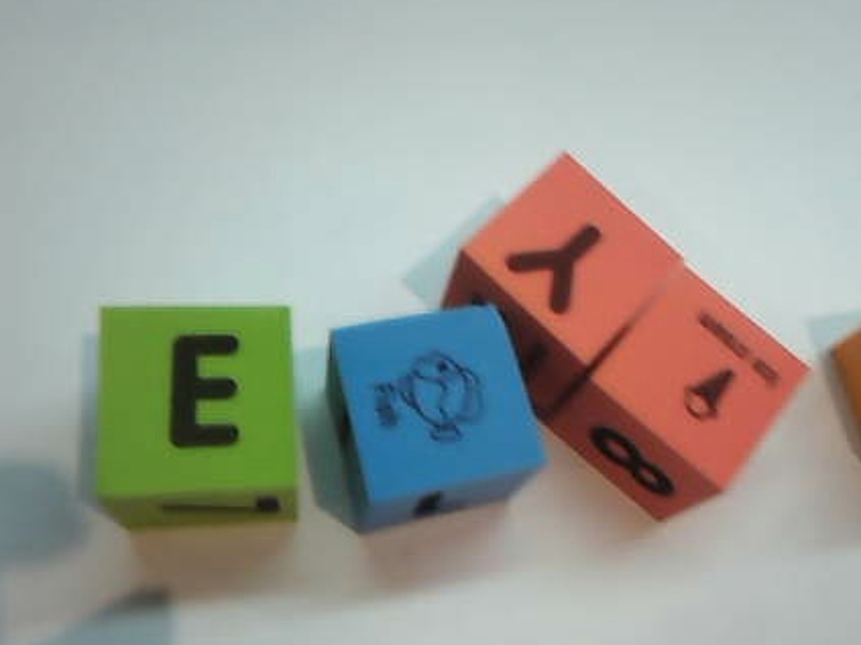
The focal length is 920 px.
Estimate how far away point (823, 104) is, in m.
0.385
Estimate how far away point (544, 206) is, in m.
0.282
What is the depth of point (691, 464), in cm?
26.4
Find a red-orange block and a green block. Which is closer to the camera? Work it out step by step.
Red-orange block: at (678, 405), depth: about 26.8 cm
Green block: at (198, 401), depth: about 24.2 cm
Depths: 24.2 < 26.8
Closer: green block
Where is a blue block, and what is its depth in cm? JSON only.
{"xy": [438, 432], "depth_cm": 25.2}
